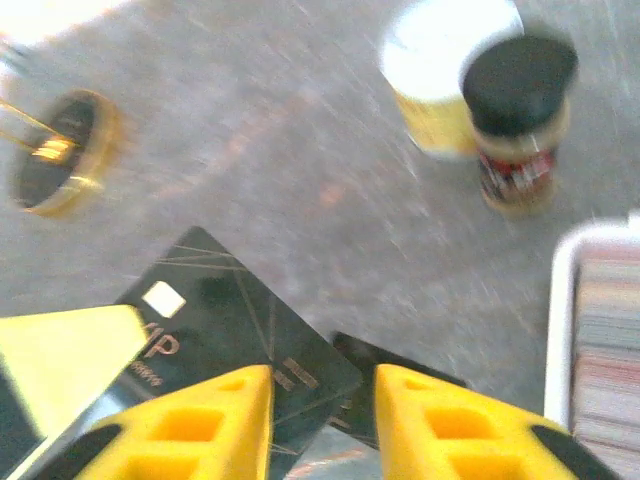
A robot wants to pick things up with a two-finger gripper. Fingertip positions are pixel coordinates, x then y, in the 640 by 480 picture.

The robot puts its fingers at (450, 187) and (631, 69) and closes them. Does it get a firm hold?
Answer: Yes

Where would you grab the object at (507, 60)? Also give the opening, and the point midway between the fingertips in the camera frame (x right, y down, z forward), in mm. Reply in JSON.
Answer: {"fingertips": [[440, 120], [600, 106]], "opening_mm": 64, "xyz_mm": [85, -55, 173]}

